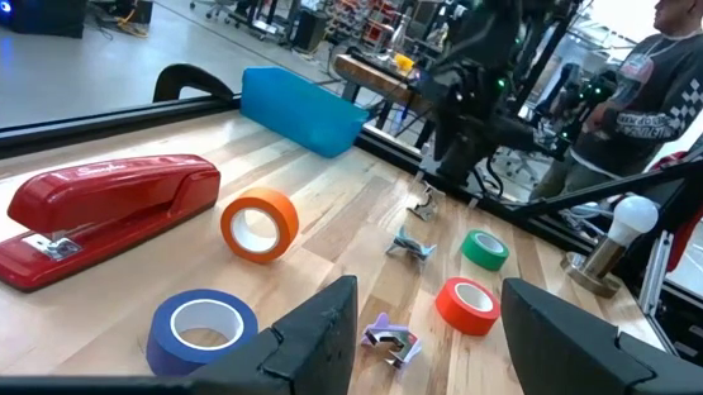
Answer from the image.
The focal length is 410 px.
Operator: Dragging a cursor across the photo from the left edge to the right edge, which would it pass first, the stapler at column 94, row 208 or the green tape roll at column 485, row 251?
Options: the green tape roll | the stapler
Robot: the stapler
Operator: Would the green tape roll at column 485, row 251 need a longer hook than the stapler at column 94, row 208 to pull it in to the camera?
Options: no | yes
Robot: yes
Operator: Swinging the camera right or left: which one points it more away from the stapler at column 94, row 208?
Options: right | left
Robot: right
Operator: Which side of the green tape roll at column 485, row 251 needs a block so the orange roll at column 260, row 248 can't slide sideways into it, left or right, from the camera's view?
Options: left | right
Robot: left
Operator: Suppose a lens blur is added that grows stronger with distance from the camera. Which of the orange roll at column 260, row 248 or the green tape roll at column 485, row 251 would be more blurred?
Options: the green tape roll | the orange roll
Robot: the green tape roll
